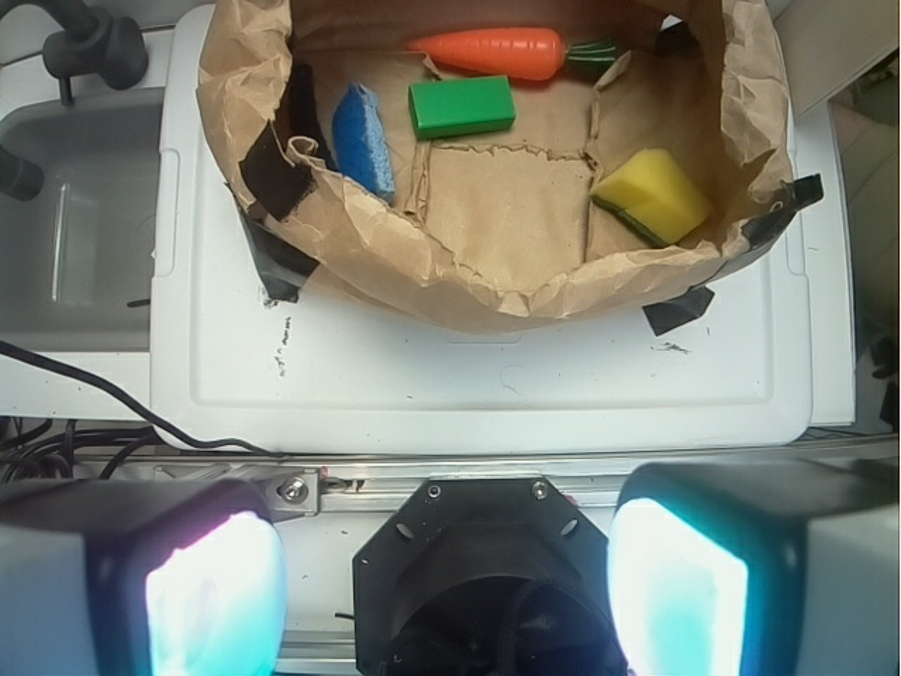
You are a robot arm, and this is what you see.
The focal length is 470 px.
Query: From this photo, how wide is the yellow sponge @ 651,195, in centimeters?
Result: 4.1 centimeters
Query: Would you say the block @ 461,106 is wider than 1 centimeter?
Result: Yes
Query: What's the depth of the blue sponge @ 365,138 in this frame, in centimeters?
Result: 25.7 centimeters
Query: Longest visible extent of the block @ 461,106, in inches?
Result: 2.4 inches
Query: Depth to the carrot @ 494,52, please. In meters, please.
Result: 0.270 meters
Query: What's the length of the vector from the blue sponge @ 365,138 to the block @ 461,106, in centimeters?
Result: 6.3 centimeters
